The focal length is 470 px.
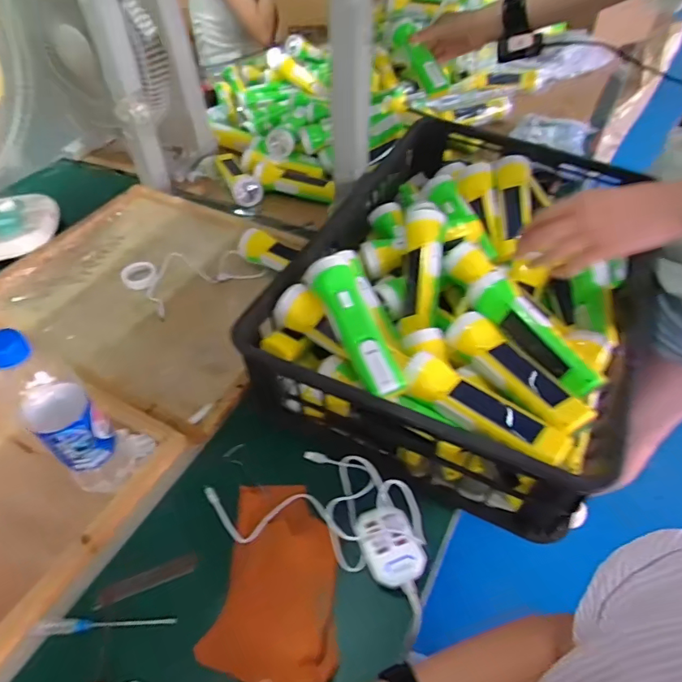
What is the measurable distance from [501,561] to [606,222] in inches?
33.87

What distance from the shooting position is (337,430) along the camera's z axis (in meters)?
0.56

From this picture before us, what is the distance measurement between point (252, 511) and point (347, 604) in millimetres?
187

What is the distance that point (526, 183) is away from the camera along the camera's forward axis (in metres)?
0.76

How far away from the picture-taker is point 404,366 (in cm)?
50.9

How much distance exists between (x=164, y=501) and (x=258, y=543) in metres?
0.13

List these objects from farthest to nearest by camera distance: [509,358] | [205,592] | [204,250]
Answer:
[204,250] > [509,358] > [205,592]

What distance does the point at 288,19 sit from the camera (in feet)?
5.04

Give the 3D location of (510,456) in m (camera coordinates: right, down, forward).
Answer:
(0.150, 0.103, 0.417)

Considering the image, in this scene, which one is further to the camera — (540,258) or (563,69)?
(563,69)

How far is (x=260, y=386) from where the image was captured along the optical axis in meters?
0.58

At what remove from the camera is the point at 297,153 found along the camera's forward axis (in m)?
0.99

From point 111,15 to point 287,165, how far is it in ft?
1.22

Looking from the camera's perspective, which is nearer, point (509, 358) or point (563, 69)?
point (509, 358)

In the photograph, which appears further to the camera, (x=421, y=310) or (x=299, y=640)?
(x=421, y=310)

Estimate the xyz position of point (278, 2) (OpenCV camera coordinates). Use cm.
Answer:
(-20.4, -109.7, 152.6)

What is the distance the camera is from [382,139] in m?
0.96

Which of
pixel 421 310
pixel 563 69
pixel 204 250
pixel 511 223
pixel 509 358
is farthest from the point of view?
pixel 563 69

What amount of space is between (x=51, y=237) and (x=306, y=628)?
2.675ft

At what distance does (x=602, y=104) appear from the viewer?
4.216 feet

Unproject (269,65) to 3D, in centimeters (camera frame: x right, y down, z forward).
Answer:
(-20.4, -79.3, 135.3)

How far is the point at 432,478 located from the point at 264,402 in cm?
22.3

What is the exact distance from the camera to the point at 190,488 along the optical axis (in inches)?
21.72
